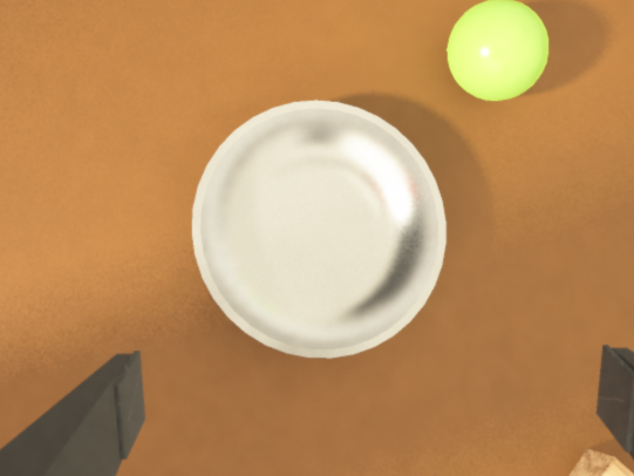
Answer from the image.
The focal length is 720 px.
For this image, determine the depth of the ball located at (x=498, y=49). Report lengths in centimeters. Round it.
27 cm

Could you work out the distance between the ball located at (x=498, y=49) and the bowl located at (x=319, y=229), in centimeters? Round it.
10 cm

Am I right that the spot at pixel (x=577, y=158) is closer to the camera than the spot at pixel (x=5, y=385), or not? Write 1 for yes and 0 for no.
0

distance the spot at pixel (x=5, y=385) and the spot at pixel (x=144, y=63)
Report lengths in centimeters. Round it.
13 cm

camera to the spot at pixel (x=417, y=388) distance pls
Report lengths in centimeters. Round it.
29 cm

